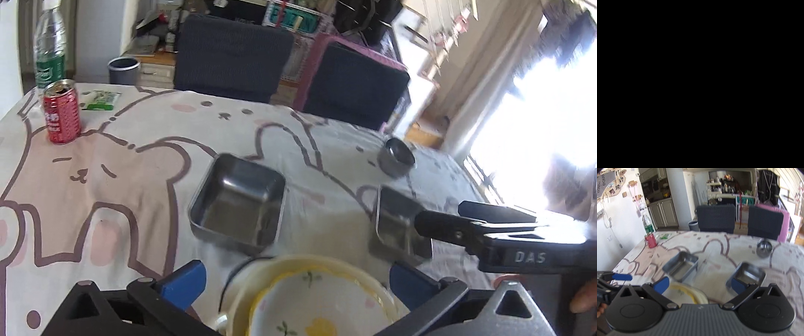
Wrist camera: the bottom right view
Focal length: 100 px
Between the spot at column 686, row 215 and the spot at column 663, row 229, the object deeper in the scene is the spot at column 663, row 229.
Looking at the spot at column 661, row 212 and the plate seen at column 682, row 294, the camera sits closer to the plate seen at column 682, row 294.
In camera coordinates, the spot at column 681, row 236 has a depth of 0.6 metres.
In this image, the spot at column 686, row 191 is behind the spot at column 756, row 200 by roughly 0.4 metres.
The 3D distance between the spot at column 686, row 191 and the plate seen at column 682, row 294 comes to 2.2 metres.
